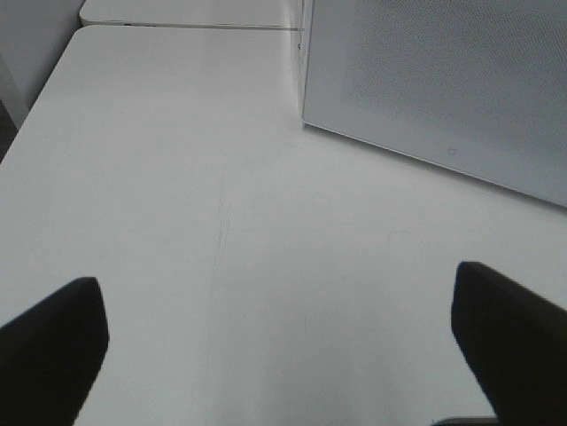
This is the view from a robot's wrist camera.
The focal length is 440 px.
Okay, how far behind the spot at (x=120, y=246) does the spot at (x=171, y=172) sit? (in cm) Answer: 6.6
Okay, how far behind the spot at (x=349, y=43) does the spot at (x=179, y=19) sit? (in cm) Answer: 30.4
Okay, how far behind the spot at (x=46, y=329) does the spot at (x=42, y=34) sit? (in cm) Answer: 51.2
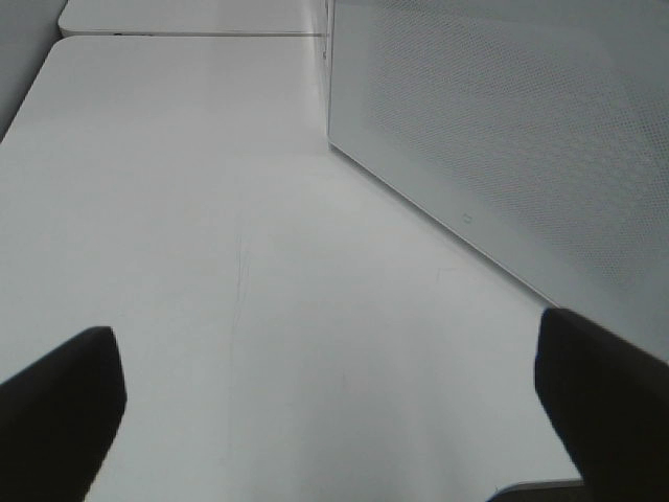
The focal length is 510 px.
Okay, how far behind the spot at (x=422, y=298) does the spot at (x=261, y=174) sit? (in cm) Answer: 9.9
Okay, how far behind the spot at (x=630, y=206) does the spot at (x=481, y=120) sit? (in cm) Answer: 6.0
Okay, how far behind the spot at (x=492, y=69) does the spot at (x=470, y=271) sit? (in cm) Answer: 9.2
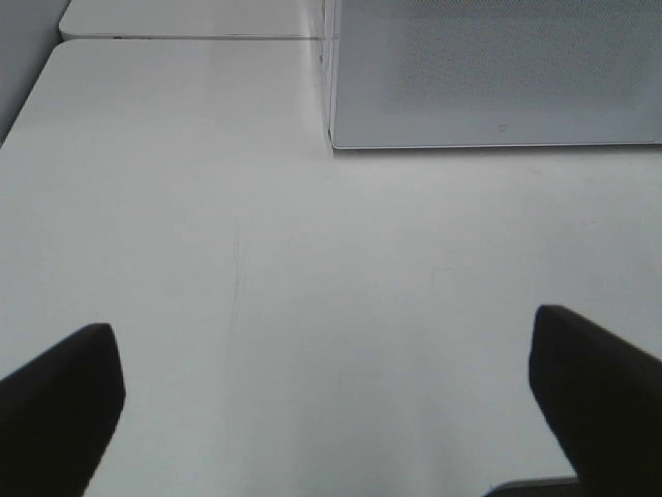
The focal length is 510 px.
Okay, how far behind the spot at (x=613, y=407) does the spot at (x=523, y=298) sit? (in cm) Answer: 32.5
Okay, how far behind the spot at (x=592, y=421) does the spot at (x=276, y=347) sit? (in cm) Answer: 28.9
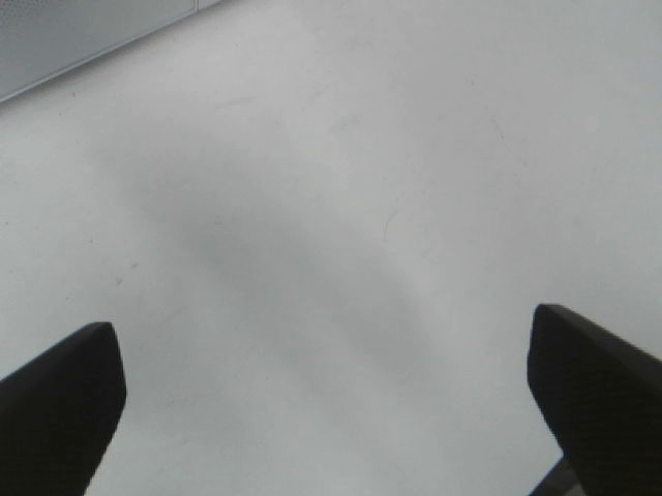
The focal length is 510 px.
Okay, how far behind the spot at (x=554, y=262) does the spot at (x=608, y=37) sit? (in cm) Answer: 6.0
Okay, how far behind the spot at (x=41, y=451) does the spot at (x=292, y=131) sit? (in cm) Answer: 21.1
